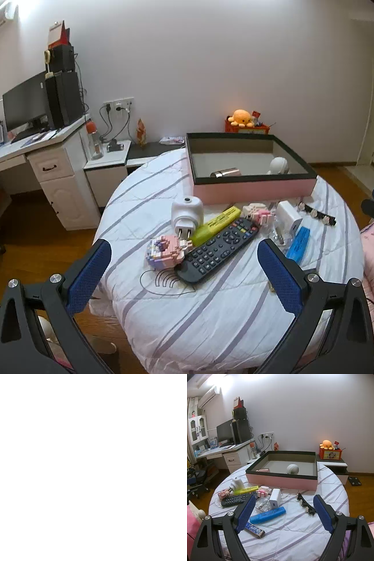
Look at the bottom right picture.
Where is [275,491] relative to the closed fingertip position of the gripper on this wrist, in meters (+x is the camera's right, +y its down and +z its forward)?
(-0.020, 0.027, 0.133)

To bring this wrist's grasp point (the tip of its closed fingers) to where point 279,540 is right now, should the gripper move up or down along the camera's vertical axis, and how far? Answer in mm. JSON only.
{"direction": "down", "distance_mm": 118}

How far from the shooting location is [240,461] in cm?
113.0

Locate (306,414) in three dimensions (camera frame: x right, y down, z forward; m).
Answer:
(0.377, -0.802, 1.117)

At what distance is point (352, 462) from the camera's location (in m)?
1.256

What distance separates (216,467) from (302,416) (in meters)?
2.457

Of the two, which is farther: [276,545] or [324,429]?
[324,429]

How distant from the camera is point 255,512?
229 millimetres

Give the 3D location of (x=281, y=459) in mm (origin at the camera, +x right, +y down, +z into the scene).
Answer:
(5, -48, 517)

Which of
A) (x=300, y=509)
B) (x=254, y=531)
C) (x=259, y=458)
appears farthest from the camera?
(x=259, y=458)

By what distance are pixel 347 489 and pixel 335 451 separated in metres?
0.629

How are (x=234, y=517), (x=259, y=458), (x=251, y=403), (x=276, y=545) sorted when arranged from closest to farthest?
(x=234, y=517)
(x=276, y=545)
(x=259, y=458)
(x=251, y=403)

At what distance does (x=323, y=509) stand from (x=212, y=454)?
1.633 meters

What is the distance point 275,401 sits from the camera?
3.619ft

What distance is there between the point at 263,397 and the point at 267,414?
0.317 metres

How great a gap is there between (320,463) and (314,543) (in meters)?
0.389

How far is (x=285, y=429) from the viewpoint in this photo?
4.308 feet

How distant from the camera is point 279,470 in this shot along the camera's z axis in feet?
1.401

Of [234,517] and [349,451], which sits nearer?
[234,517]

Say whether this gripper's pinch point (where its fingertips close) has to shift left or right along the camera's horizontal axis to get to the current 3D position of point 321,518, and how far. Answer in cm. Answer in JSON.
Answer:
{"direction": "right", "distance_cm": 3.8}

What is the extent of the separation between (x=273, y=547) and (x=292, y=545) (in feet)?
0.131

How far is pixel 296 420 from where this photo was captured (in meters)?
1.201

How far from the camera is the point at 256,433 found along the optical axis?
143.3cm

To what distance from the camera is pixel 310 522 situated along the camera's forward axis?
0.590 feet

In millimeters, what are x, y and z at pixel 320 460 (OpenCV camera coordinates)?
(569, -107, 1175)

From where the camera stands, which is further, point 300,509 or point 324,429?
point 324,429

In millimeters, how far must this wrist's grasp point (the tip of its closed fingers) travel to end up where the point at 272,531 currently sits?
122
